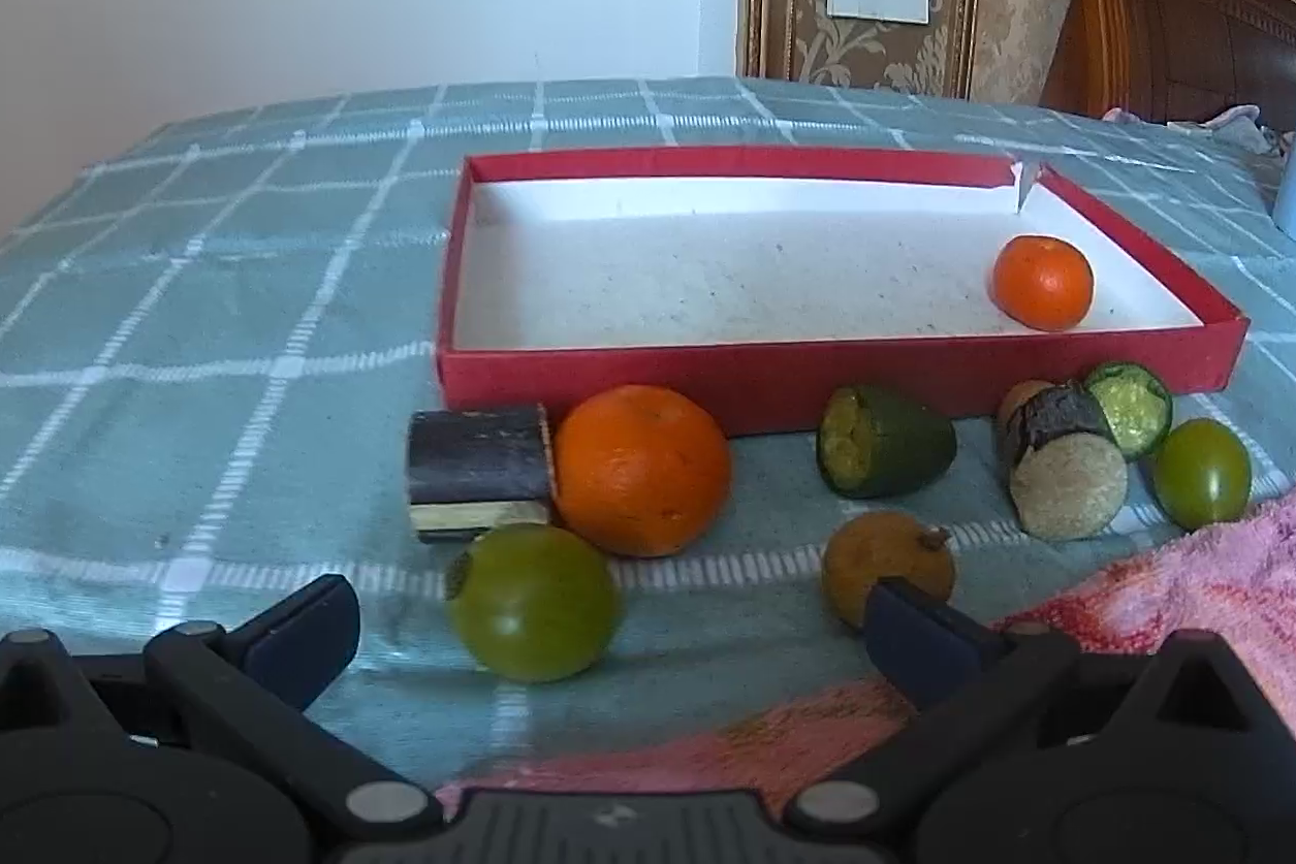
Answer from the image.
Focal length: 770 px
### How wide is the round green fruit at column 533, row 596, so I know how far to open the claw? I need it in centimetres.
approx. 3.3 cm

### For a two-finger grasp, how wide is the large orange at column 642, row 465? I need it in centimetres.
approx. 4.0 cm

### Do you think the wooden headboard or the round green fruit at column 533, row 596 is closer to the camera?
the round green fruit

